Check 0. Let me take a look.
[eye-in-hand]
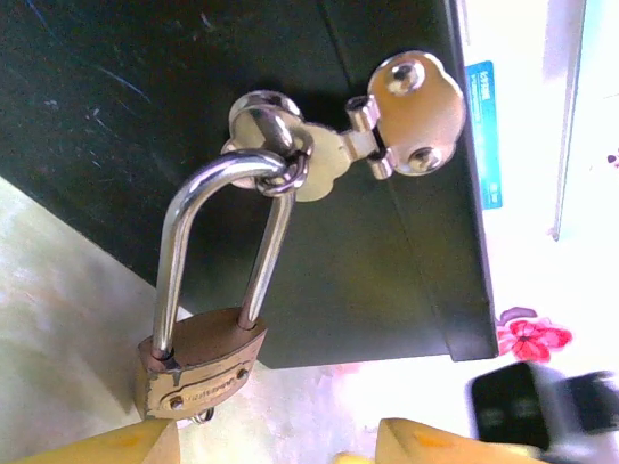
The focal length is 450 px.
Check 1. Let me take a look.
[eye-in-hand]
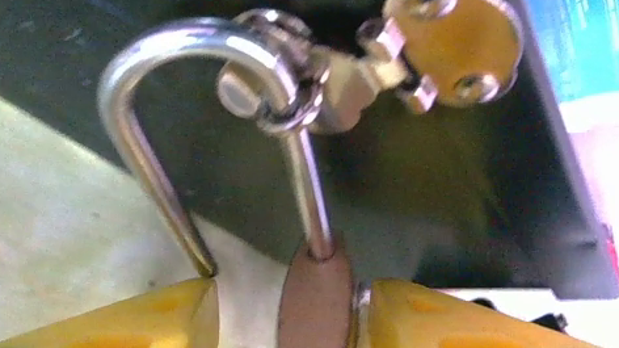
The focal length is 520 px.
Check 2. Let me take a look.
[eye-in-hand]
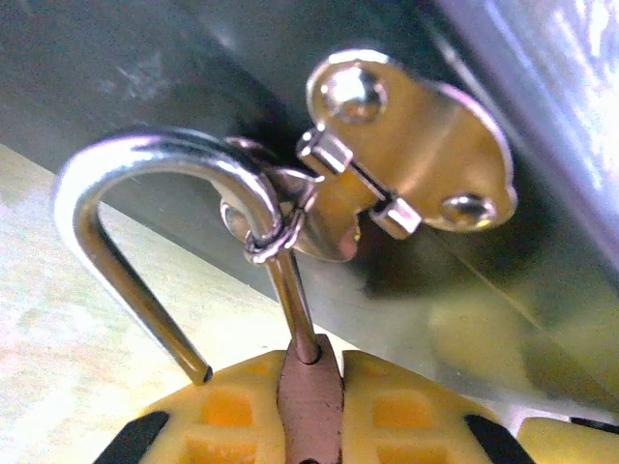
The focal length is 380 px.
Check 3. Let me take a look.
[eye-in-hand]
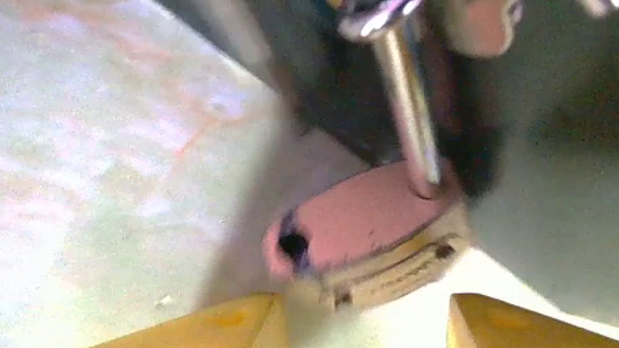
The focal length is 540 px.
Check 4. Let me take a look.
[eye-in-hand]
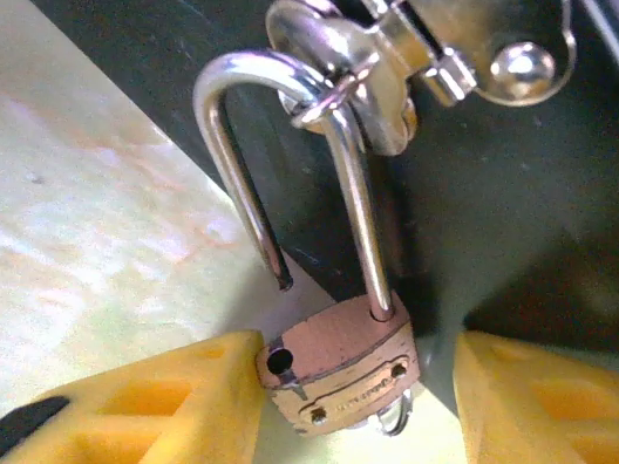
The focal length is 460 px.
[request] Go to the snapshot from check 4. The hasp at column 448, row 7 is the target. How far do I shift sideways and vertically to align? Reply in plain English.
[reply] Go 0.009 m to the right and 0.065 m up.
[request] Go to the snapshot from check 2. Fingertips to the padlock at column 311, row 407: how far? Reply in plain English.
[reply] Looks like 0.031 m.
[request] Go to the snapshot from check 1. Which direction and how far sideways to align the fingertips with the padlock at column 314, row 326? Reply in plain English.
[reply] Maybe 0.003 m to the right.
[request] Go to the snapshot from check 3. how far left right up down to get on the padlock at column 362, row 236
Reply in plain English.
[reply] Translate 0.000 m to the left and 0.016 m up.
